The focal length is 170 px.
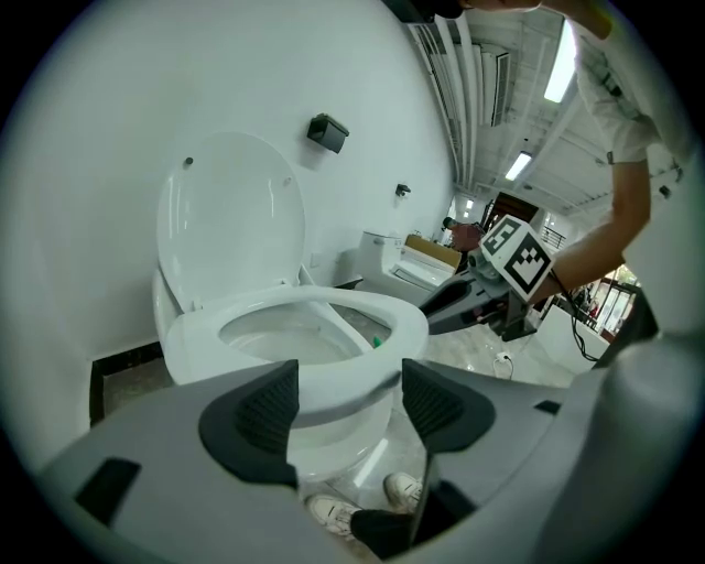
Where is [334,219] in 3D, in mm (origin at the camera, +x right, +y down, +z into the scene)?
(-108, -398, 1029)

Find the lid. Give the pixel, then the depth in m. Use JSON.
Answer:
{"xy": [237, 215], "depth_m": 0.328}

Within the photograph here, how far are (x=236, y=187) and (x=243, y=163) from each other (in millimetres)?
63

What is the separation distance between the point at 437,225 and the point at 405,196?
2904mm

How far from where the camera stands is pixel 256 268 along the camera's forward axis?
1.308 ft

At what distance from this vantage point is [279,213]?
0.411 metres

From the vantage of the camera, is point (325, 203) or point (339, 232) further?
point (339, 232)

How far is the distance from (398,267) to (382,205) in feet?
2.351

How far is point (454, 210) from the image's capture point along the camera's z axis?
201.42 inches

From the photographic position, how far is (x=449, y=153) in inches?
100.09

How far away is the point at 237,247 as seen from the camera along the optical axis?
1.143 feet

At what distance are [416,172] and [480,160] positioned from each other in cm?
265.3

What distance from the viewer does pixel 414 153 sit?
4.839 ft

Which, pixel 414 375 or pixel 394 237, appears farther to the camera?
pixel 394 237

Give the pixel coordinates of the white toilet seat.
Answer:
(364, 321)

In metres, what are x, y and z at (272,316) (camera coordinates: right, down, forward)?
(-0.208, 0.094, 0.411)

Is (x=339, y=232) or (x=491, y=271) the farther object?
(x=339, y=232)

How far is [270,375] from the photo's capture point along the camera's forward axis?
0.209 ft

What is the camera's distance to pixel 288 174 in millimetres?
393
